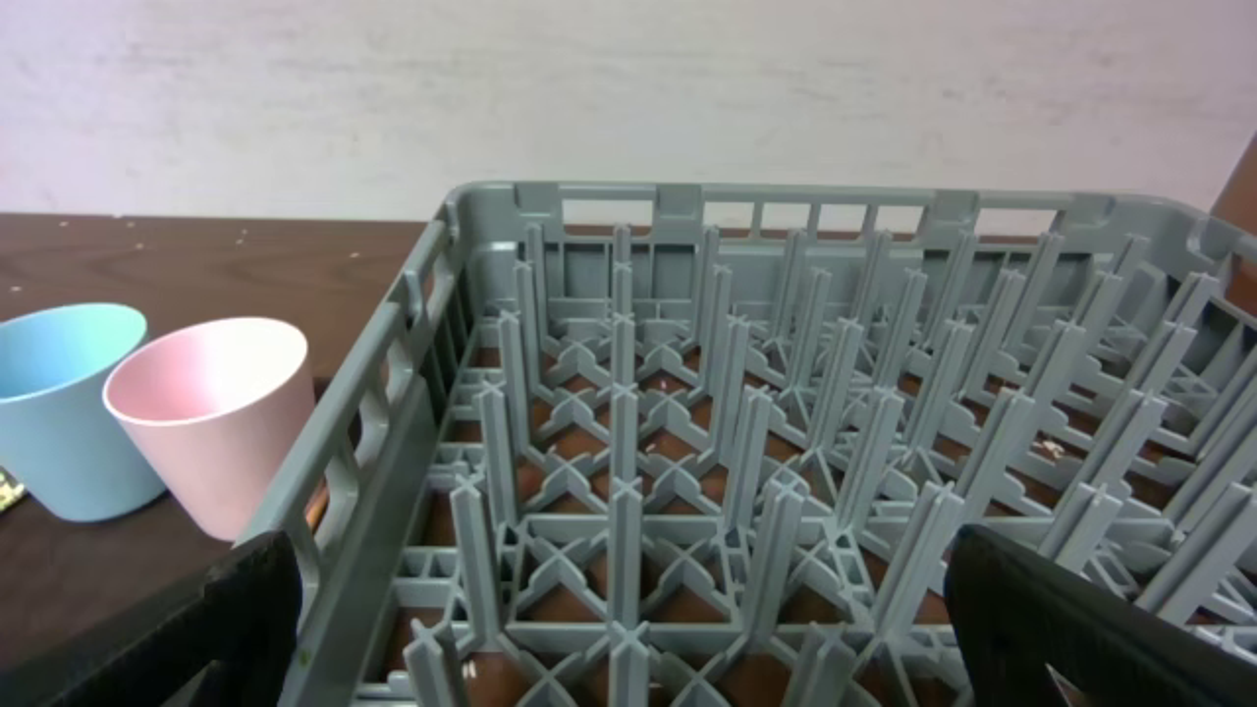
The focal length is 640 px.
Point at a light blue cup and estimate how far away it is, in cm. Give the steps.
Pixel: (81, 468)
Edge pixels: (64, 308), (87, 519)
Span in the image = √((87 - 64)² + (519 - 308)²) = 212 px
Physical span ≈ 10.0 cm
Depth = focal length · physical span / span in the image = 640 · 10.0 / 212 = 30.2 cm
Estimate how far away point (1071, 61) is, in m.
0.52
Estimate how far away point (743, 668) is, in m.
0.24
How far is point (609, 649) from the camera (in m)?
0.25
